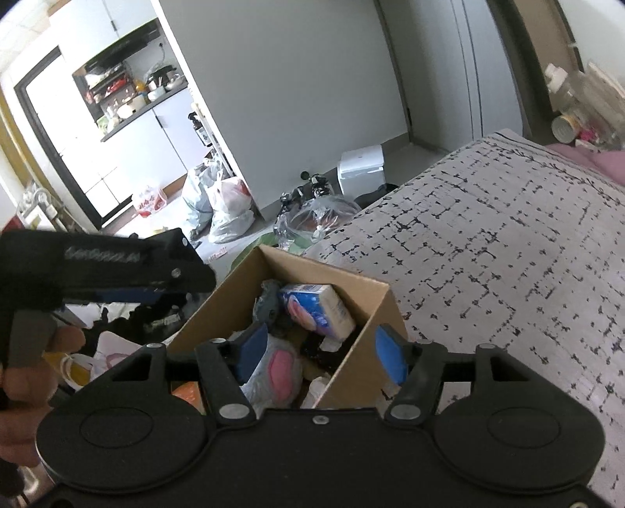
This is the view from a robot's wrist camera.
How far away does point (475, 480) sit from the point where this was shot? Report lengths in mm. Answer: 33 mm
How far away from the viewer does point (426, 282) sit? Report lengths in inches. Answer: 11.9 in
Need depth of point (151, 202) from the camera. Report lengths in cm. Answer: 195.5 cm
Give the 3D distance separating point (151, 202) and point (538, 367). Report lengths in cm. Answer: 237.5 cm
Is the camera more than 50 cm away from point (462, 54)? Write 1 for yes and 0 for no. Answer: 1
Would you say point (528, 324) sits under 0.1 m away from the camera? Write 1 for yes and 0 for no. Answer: 0
